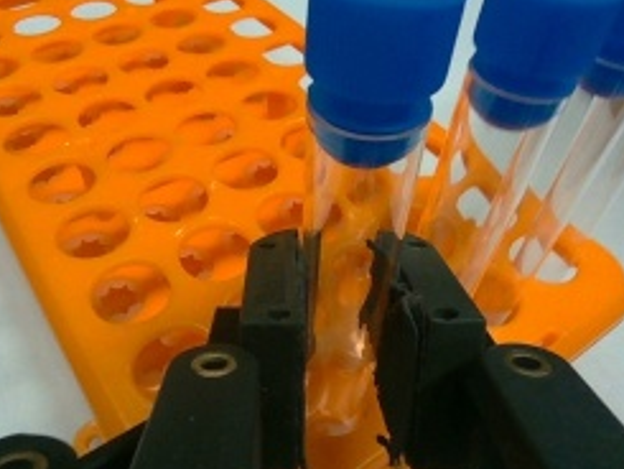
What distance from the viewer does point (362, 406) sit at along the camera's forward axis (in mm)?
92

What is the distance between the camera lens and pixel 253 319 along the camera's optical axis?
0.246 feet

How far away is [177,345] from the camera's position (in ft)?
0.394

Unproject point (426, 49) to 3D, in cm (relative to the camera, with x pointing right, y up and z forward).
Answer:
(1.1, 1.8, 5.5)

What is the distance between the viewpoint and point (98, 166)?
0.503 ft

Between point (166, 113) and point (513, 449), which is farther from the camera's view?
point (166, 113)

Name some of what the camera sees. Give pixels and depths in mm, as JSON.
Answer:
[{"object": "blue-capped tube", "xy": [365, 172], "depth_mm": 65}]

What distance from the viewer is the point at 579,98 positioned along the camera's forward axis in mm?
90

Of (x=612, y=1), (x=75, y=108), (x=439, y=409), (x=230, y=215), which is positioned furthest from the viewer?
(x=75, y=108)

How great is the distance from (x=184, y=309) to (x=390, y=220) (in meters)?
0.067

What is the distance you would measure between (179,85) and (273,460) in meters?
0.139

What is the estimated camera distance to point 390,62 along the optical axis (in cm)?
5.5

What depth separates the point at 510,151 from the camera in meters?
0.070

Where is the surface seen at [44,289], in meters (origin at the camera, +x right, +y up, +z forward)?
(-0.062, -0.013, 0.125)

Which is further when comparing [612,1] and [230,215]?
[230,215]

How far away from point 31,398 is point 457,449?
129 mm

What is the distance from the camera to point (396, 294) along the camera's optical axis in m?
0.082

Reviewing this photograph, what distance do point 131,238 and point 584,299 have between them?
0.110 metres
